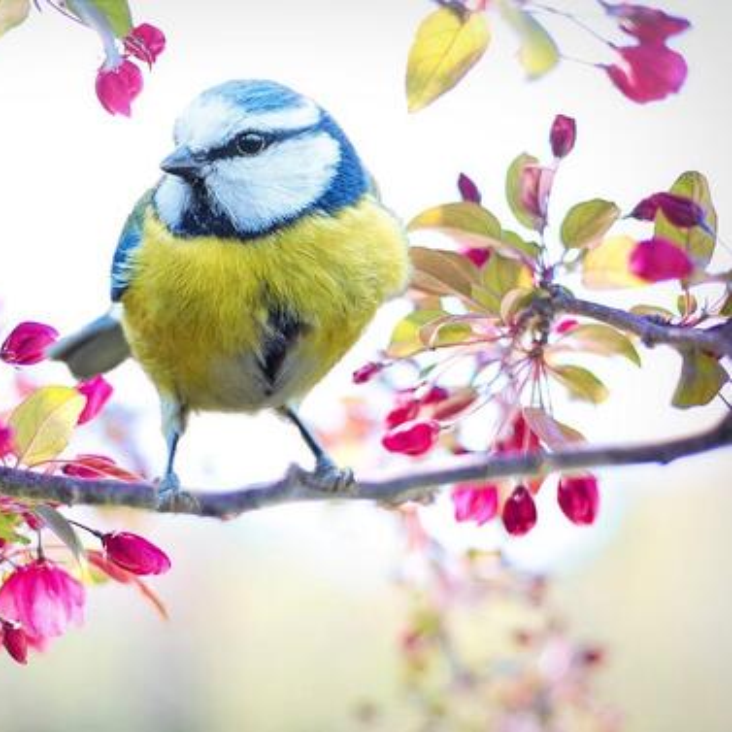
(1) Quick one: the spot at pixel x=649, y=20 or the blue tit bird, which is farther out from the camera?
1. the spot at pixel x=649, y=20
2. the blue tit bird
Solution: 2
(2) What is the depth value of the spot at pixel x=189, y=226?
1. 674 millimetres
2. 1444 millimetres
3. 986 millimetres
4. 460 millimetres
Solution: 4
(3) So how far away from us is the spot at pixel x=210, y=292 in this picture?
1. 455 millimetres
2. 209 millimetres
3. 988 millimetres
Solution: 1
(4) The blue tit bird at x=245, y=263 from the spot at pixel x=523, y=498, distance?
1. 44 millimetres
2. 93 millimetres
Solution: 2
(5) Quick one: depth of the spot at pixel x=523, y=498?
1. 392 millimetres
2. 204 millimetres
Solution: 1
